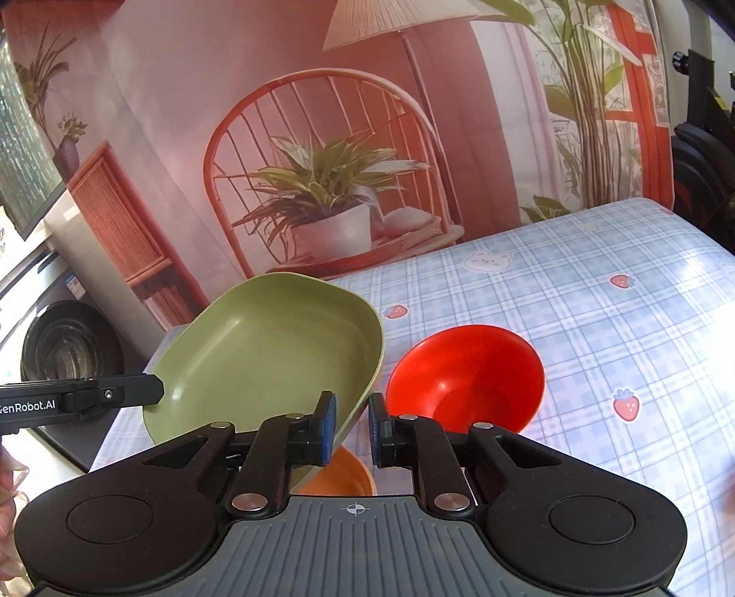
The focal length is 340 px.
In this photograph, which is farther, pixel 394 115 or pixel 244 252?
pixel 244 252

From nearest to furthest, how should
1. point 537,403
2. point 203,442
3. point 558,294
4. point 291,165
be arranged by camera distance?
point 203,442 < point 537,403 < point 558,294 < point 291,165

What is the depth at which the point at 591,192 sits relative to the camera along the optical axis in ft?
1.614

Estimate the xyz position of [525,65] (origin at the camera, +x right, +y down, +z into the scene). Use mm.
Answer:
(272, -398, 373)

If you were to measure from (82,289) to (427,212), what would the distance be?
1394mm

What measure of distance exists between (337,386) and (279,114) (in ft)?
1.527

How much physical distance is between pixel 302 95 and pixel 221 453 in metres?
0.524

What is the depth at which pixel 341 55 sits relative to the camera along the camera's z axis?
15.56 inches

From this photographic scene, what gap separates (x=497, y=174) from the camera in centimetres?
50.8

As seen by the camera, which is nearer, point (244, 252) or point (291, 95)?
point (291, 95)

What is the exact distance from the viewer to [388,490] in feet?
0.792

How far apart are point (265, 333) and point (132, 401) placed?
0.096 metres

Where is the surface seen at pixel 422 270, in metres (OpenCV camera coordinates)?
(0.096, -0.067, 0.454)

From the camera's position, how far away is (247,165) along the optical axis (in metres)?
0.516

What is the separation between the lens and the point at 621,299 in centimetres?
27.2

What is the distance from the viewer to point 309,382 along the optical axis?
18.6 cm

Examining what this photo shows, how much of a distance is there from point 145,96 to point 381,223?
1.614ft

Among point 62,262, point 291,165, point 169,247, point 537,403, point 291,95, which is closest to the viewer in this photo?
point 537,403

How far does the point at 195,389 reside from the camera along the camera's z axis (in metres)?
0.198

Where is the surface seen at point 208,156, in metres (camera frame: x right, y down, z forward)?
(-0.245, -0.282, 0.506)

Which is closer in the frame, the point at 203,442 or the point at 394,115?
the point at 203,442

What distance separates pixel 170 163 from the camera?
51.2 cm

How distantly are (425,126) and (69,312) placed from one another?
54.42 inches
